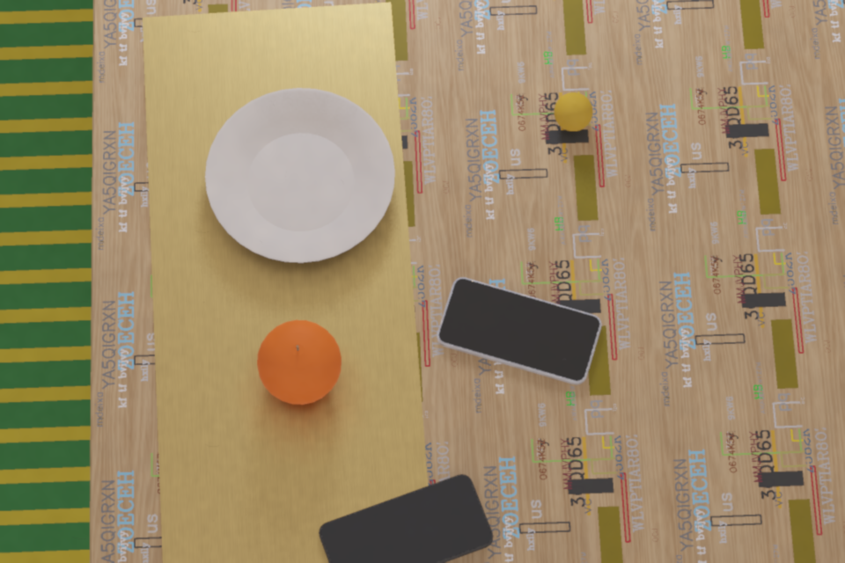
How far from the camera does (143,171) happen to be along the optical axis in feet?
8.083

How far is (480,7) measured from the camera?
8.309 feet

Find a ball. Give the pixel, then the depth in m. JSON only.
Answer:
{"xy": [573, 112], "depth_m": 2.450}

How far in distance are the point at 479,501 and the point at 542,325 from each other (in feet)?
0.633

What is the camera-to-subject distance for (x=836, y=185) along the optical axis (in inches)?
97.10

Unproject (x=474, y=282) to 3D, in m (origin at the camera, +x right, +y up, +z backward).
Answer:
(0.052, -0.001, -2.416)

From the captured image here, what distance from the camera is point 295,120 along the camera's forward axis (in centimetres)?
247.4

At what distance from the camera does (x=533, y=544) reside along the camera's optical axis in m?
2.332

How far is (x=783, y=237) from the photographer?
2446 mm

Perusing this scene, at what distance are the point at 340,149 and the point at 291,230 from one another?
0.332 ft

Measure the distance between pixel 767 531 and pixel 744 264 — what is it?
10.91 inches

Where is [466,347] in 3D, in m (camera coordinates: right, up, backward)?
(0.044, -0.066, -2.392)

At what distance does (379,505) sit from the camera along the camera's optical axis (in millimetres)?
2334

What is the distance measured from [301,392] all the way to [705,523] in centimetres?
41.1

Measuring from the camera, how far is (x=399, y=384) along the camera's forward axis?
238.5 centimetres
